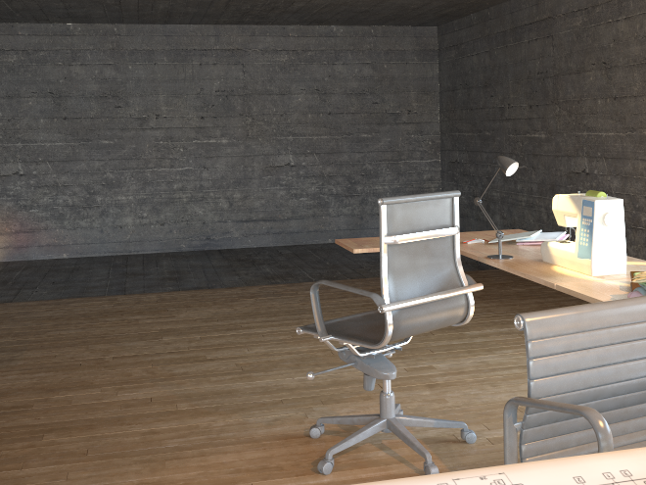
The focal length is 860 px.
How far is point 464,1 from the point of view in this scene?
8303 millimetres

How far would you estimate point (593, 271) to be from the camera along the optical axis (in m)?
2.98

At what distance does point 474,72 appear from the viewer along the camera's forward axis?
930cm

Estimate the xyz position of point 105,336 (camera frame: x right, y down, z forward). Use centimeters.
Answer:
(-136, 58, 564)

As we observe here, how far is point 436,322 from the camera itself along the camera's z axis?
10.9 ft

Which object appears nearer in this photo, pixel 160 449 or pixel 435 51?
pixel 160 449

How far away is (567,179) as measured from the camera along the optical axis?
7422 millimetres

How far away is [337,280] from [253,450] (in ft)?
12.6

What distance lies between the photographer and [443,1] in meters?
8.29

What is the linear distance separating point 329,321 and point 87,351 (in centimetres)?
220

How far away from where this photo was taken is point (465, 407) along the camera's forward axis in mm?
4020

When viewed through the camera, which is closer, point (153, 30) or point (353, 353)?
point (353, 353)

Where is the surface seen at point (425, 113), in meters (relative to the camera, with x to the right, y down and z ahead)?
(1.26, -1.58, 10.47)

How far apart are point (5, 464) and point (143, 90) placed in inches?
266

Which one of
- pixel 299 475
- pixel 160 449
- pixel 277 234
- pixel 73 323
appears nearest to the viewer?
pixel 299 475

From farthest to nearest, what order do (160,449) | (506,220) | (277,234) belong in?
(277,234)
(506,220)
(160,449)

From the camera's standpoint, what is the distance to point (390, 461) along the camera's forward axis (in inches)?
135

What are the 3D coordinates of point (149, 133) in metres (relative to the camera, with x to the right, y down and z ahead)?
(-1.97, -1.23, 9.83)

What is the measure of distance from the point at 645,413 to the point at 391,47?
8.66 m

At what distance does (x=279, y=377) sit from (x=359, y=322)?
1123 mm

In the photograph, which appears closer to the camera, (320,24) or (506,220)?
(506,220)

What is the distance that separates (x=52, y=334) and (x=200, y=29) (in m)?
5.05

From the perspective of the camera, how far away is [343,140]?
10.3 metres
